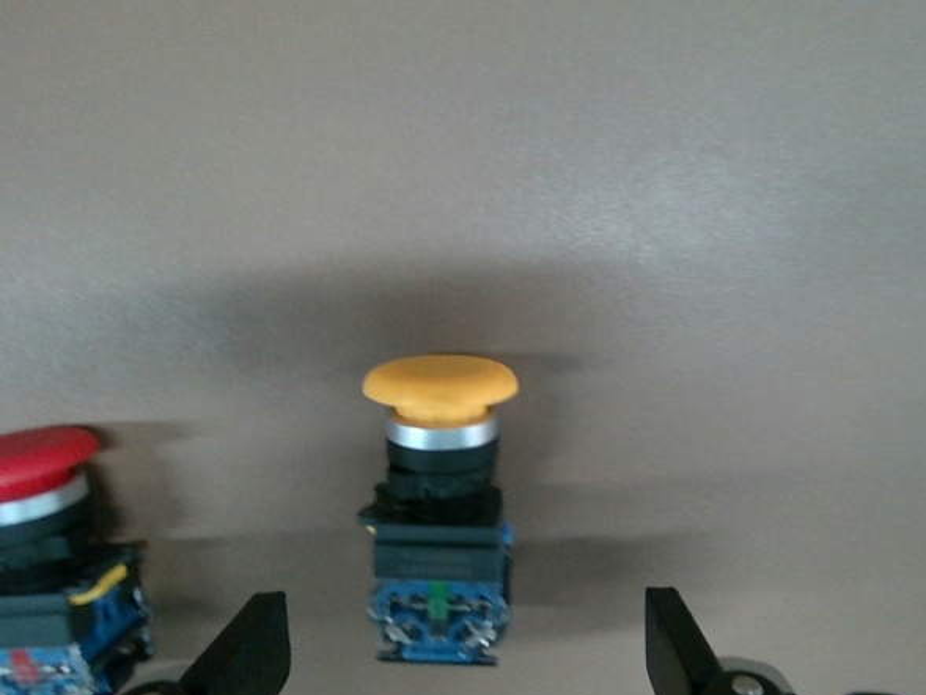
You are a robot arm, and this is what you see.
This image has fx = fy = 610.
Input: Which way, left or right, should the red-capped button at (40, 456) be dragged across the image to reach the yellow button at (437, 389)?
Output: Right
Input: Given a maximum fingertip travel of 75 millimeters, is the white lip at (25, 510) out of reach of the gripper? True or false?
Output: True
Input: Which way in the image, up or down, should the robot move the white lip at (25, 510) to put it at the yellow button at (437, 389)?
Output: Up
